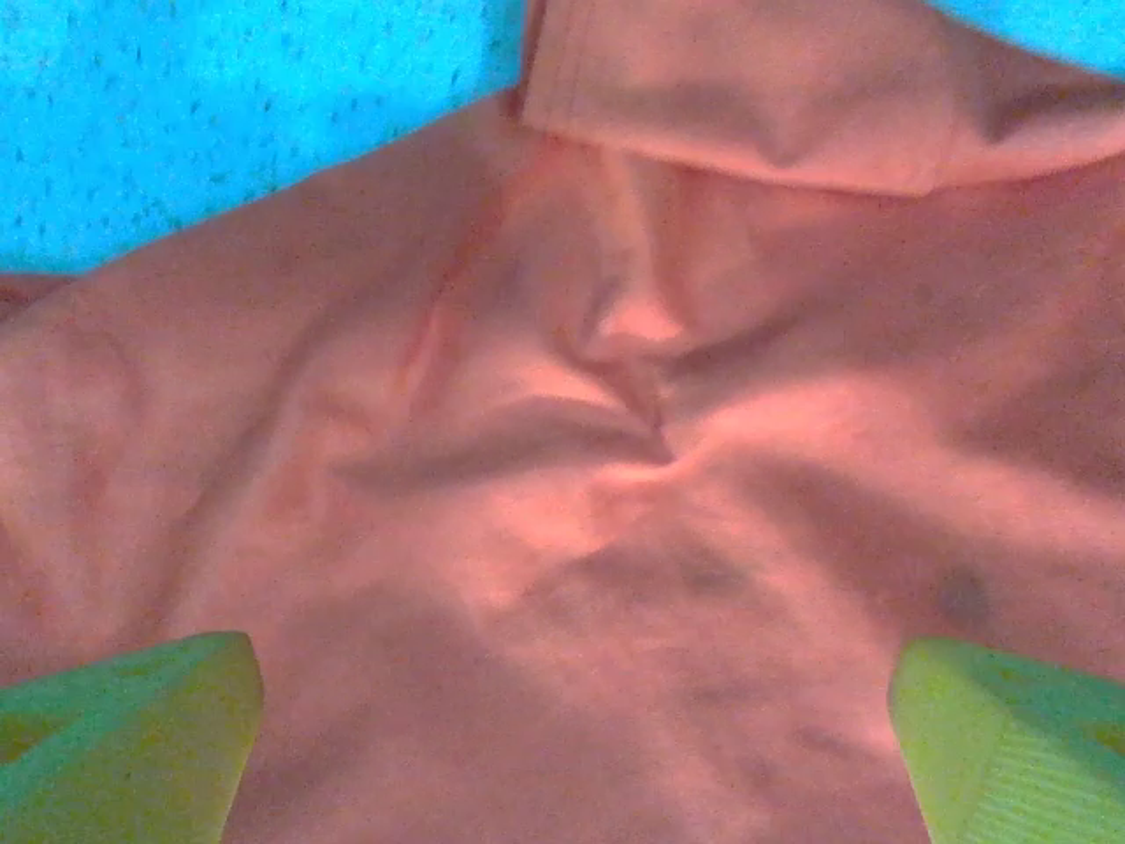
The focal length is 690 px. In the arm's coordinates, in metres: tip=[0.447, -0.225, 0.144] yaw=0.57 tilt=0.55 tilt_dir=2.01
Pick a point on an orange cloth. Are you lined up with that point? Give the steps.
Orange cloth: at (575, 438)
Spot straight below the gripper: (542, 555)
Offset right in the image ~ 0.010 m
Offset up in the image ~ 0.038 m
Image right, in the arm's axes = (cos(yaw), sin(yaw)) = (cos(0.57), sin(0.57)) = (0.842, 0.540)
Image up, in the arm's axes = (-sin(yaw), cos(yaw)) = (-0.540, 0.842)
Move = offset right * image right + offset up * image up = 0.010 * (0.842, 0.540) + 0.038 * (-0.540, 0.842) = (-0.012, 0.037) m
Goal = tip + move = (0.447, -0.225) + (-0.012, 0.037) = (0.435, -0.188) m
Distance to move = sqrt((-0.012)**2 + 0.037**2) = 0.039 m
Lined up (within 0.02 m)? 0.039 >= 0.02, so no
